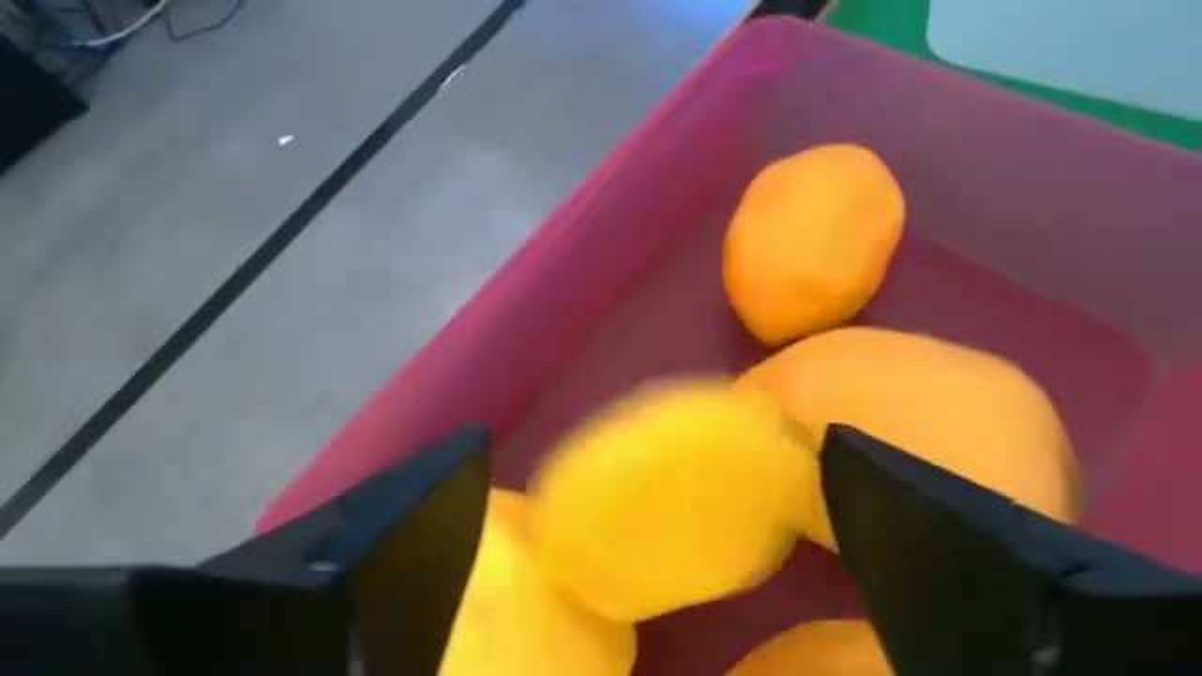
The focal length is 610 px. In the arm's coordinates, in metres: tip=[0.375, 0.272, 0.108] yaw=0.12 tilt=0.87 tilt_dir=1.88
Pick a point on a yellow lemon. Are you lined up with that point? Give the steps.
Yellow lemon: pixel (678, 498)
Where the gripper would land if lowered straight down: (684, 496)
Gap right in the image ≈ -0.001 m
Gap up in the image ≈ 0.000 m
Image right, in the arm's axes = (cos(yaw), sin(yaw)) = (cos(0.12), sin(0.12)) = (0.993, 0.120)
Image up, in the arm's axes = (-sin(yaw), cos(yaw)) = (-0.120, 0.993)
Move = gap right × image right + gap up × image up = -0.001 × (0.993, 0.120) + 0.000 × (-0.120, 0.993) = (-0.001, 0.000) m
New position = tip + move = (0.375, 0.272) + (-0.001, 0.000) = (0.374, 0.272) m
Length of the move = √((-0.001)² + 0.000²) = 0.001 m
Lined up (within 0.02 m)? 0.001 < 0.02, so yes
